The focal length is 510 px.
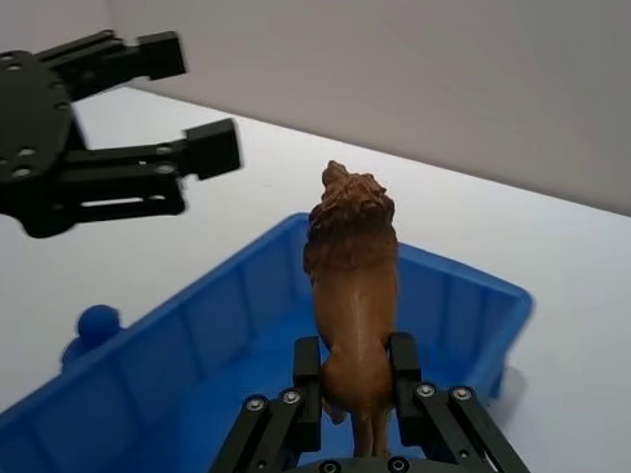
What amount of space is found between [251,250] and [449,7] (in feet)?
1.033

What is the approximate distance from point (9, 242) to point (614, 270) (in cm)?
54.5

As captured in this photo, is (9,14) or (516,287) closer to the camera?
(516,287)

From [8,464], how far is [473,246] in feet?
1.174

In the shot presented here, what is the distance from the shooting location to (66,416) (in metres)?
0.261

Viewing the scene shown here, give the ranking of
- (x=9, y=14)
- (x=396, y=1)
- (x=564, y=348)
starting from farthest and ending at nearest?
(x=9, y=14), (x=396, y=1), (x=564, y=348)

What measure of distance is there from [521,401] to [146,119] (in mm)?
612

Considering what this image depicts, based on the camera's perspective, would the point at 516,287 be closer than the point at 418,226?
Yes

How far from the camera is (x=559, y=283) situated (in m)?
0.396

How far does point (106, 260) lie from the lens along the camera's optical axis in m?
0.465

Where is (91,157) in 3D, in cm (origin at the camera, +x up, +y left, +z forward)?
(2.7, 7.5, 17.4)

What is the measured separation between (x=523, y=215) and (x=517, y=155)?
7.3 centimetres

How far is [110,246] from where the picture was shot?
0.484 m

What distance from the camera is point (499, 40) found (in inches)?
18.16

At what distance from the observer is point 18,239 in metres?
0.500

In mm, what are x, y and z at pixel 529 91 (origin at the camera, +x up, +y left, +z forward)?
(138, -203, 469)

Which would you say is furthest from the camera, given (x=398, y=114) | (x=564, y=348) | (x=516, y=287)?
(x=398, y=114)

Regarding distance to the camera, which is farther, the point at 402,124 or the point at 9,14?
the point at 9,14

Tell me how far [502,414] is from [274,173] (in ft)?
1.175

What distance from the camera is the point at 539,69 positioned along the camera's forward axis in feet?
1.485

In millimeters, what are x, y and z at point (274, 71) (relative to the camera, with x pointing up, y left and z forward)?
(211, 52, 646)

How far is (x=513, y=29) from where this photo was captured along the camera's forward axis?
0.448m

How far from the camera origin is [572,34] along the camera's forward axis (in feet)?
1.382
